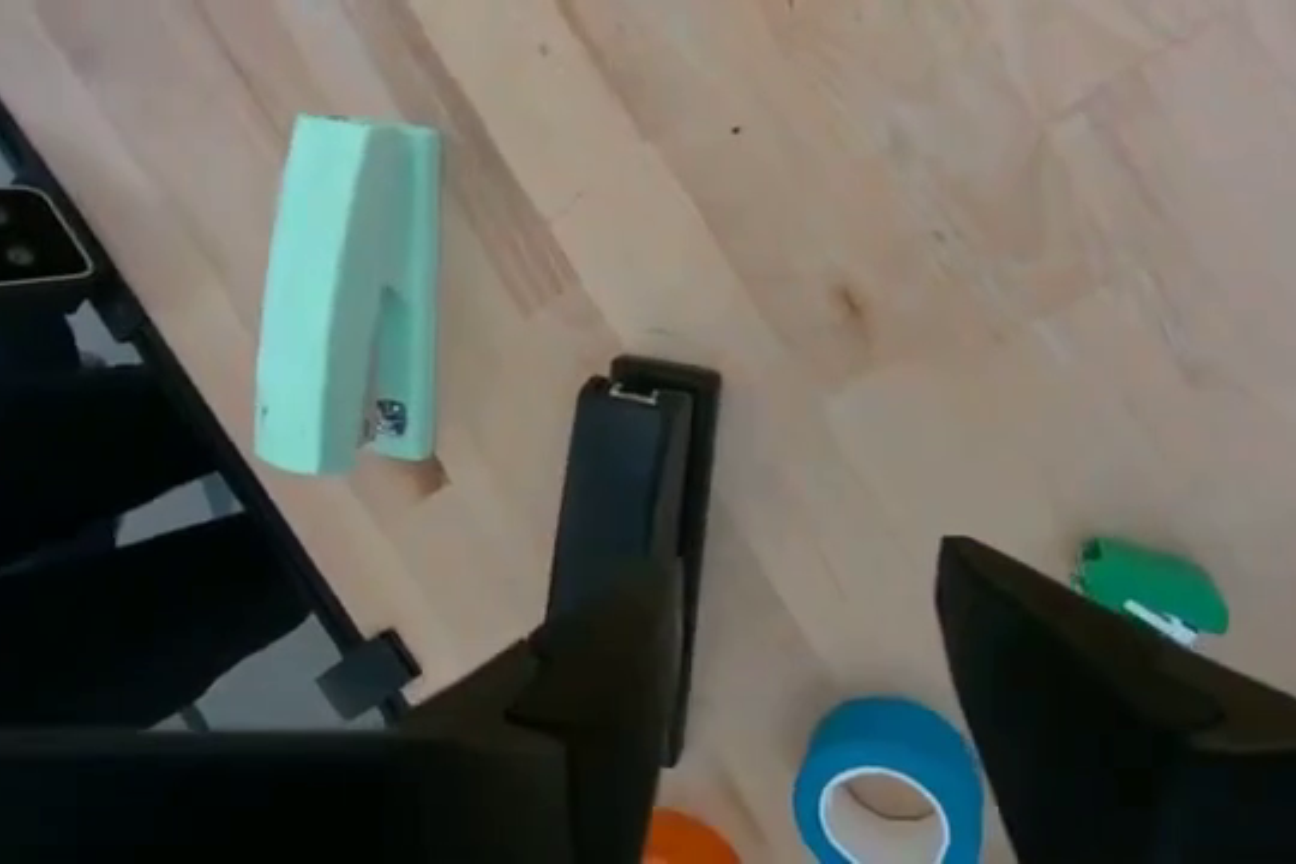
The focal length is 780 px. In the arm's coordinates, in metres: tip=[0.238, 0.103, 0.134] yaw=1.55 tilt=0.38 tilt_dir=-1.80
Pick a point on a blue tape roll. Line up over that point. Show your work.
Blue tape roll: at (886, 788)
Spot straight below the gripper: (938, 385)
Gap right in the image ~ -0.006 m
Gap up in the image ~ -0.144 m
Image right, in the arm's axes = (cos(yaw), sin(yaw)) = (cos(1.55), sin(1.55)) = (0.021, 1.000)
Image up, in the arm's axes = (-sin(yaw), cos(yaw)) = (-1.000, 0.021)
Move = gap right * image right + gap up * image up = -0.006 * (0.021, 1.000) + (-0.144) * (-1.000, 0.021) = (0.144, -0.009) m
Target = tip + move = (0.238, 0.103) + (0.144, -0.009) = (0.382, 0.094) m
Length of the move = sqrt(0.144**2 + (-0.009)**2) = 0.144 m
Lined up before the move (within 0.02 m)? 0.144 >= 0.02, so no
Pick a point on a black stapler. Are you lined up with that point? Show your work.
Black stapler: at (637, 541)
Spot straight below the gripper: (938, 385)
Gap right in the image ~ -0.076 m
Gap up in the image ~ -0.044 m
Image right, in the arm's axes = (cos(yaw), sin(yaw)) = (cos(1.55), sin(1.55)) = (0.021, 1.000)
Image up, in the arm's axes = (-sin(yaw), cos(yaw)) = (-1.000, 0.021)
Move = gap right * image right + gap up * image up = -0.076 * (0.021, 1.000) + (-0.044) * (-1.000, 0.021) = (0.042, -0.077) m
Target = tip + move = (0.238, 0.103) + (0.042, -0.077) = (0.280, 0.026) m
Length of the move = sqrt(0.042**2 + (-0.077)**2) = 0.088 m
Lined up (within 0.02 m)? 0.088 >= 0.02, so no
